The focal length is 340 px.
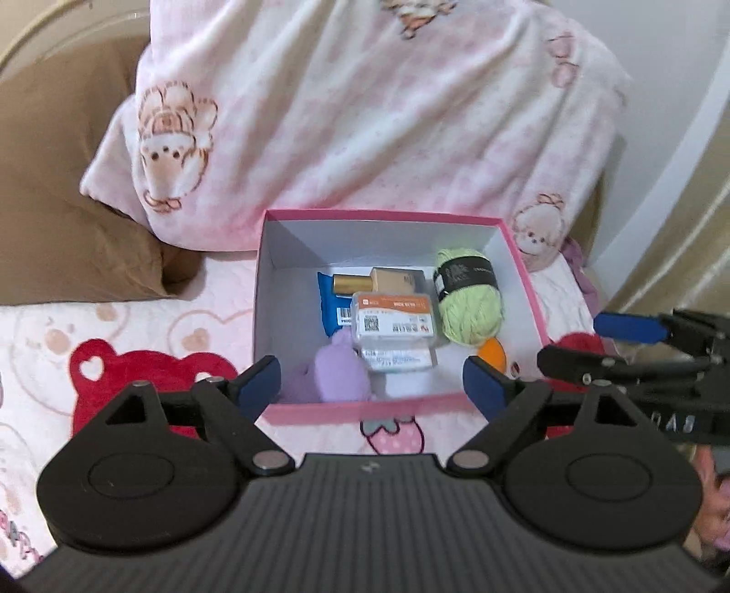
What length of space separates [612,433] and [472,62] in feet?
1.222

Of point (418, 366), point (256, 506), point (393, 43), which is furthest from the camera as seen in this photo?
point (418, 366)

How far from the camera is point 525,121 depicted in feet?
1.076

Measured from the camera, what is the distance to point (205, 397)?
84 millimetres

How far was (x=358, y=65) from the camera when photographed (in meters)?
0.296

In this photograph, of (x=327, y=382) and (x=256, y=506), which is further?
(x=327, y=382)

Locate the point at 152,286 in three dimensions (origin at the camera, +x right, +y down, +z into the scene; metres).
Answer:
(-0.256, -0.009, 0.338)

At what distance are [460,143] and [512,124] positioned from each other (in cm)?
6.9

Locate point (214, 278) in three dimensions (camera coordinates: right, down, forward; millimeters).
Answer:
(-201, -19, 401)

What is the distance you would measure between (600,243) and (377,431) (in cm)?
92.7

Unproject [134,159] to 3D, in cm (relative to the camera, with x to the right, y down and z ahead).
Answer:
(-25.2, -14.2, 27.5)

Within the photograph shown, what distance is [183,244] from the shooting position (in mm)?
364

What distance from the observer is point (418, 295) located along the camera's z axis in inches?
15.42

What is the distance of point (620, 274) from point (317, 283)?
3.032ft

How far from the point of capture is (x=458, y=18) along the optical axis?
271 millimetres

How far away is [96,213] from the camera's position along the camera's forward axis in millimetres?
295

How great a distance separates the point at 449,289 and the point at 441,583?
1.219ft

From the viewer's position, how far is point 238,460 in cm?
6.2

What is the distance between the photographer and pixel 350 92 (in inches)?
12.19

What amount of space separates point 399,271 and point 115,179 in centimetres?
35.5

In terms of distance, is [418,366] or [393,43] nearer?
[393,43]

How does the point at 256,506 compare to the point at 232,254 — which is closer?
the point at 256,506

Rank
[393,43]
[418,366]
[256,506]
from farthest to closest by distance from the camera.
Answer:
[418,366] → [393,43] → [256,506]
